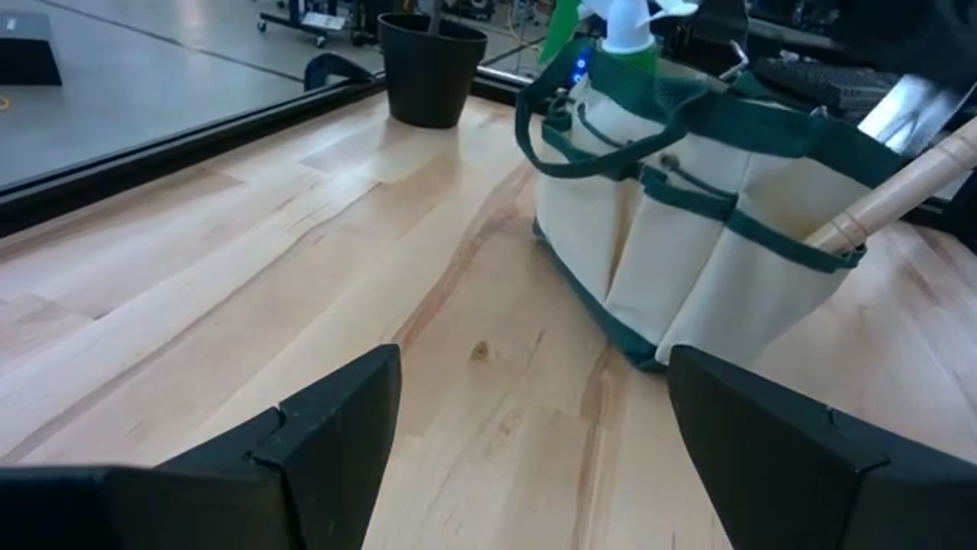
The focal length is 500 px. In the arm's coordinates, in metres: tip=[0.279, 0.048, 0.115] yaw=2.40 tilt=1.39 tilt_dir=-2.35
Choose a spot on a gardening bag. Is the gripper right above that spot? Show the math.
Gardening bag: at (696, 174)
Where the gripper would land: below the image
Gap right in the image ≈ 0.090 m
Gap up in the image ≈ 0.153 m
Image right, in the arm's axes = (cos(yaw), sin(yaw)) = (cos(2.40), sin(2.40)) = (-0.737, 0.675)
Image up, in the arm's axes = (-sin(yaw), cos(yaw)) = (-0.675, -0.737)
Move = gap right × image right + gap up × image up = 0.090 × (-0.737, 0.675) + 0.153 × (-0.675, -0.737) = (-0.170, -0.052) m
Goal = tip + move = (0.279, 0.048) + (-0.170, -0.052) = (0.109, -0.004) m
Length of the move = √((-0.170)² + (-0.052)²) = 0.178 m
Lined up (within 0.02 m)? 0.178 ≥ 0.02, so no
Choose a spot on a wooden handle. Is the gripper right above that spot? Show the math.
Wooden handle: at (840, 239)
Where the gripper would land: below the image
Gap right in the image ≈ 0.154 m
Gap up in the image ≈ 0.123 m
Image right, in the arm's axes = (cos(yaw), sin(yaw)) = (cos(2.40), sin(2.40)) = (-0.737, 0.675)
Image up, in the arm's axes = (-sin(yaw), cos(yaw)) = (-0.675, -0.737)
Move = gap right × image right + gap up × image up = 0.154 × (-0.737, 0.675) + 0.123 × (-0.675, -0.737) = (-0.197, 0.013) m
Goal = tip + move = (0.279, 0.048) + (-0.197, 0.013) = (0.082, 0.061) m
Length of the move = √((-0.197)² + 0.013²) = 0.197 m
Lined up (within 0.02 m)? 0.197 ≥ 0.02, so no
